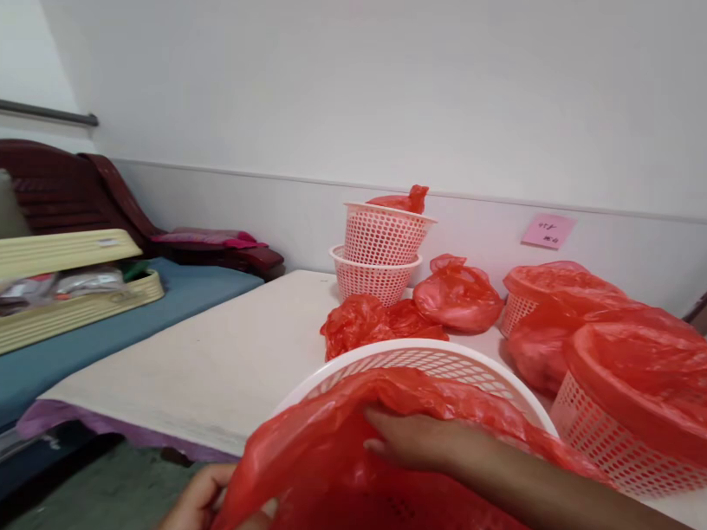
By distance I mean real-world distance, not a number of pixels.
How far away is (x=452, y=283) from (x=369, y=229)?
13.03 inches

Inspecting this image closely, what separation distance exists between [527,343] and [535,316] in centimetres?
9.7

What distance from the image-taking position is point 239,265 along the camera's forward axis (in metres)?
1.227

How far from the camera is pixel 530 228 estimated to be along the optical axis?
925mm

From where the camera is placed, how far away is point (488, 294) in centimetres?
77.2

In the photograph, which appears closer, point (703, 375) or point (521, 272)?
point (703, 375)

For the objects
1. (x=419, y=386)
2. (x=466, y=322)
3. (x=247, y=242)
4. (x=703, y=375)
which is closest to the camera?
(x=419, y=386)

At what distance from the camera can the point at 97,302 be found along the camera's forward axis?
0.837m

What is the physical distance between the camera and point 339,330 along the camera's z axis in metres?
0.676

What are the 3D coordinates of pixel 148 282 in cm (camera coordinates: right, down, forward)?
(-61.7, 7.6, 94.0)

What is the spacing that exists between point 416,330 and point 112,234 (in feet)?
2.996

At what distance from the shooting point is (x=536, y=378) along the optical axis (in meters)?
0.548

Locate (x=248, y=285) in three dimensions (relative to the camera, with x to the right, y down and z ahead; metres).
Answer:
(-0.401, 0.112, 1.133)

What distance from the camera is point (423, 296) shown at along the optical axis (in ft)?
2.737

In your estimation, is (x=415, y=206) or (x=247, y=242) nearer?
(x=415, y=206)

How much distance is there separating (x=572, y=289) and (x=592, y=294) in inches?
1.46

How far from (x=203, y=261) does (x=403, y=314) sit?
0.933 metres

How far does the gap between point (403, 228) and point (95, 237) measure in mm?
803

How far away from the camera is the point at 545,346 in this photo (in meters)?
0.557

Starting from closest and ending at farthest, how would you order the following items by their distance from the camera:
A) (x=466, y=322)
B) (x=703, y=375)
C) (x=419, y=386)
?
(x=419, y=386)
(x=703, y=375)
(x=466, y=322)

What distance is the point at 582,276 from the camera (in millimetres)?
740

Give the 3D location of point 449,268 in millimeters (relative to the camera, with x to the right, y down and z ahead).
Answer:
(283, 15, 768)
